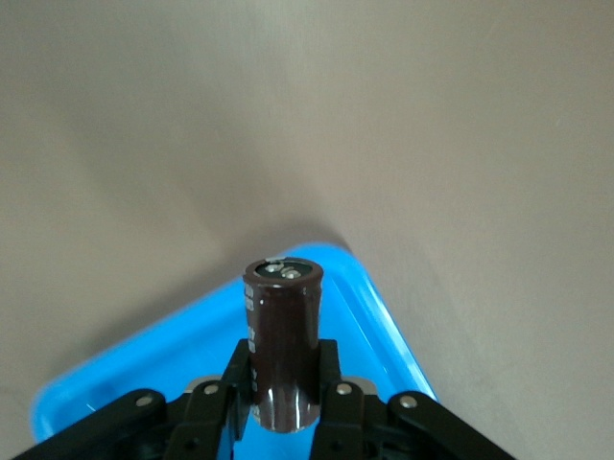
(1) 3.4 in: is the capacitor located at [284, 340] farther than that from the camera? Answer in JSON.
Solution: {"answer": true}
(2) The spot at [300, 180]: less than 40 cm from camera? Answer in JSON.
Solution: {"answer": true}
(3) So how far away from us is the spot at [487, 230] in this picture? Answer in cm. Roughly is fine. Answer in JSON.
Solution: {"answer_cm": 26}
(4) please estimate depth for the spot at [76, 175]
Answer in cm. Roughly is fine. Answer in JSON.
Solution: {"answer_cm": 27}
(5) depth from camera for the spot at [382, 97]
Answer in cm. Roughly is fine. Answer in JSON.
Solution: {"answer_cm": 25}
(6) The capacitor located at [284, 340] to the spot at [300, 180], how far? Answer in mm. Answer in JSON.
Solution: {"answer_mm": 156}
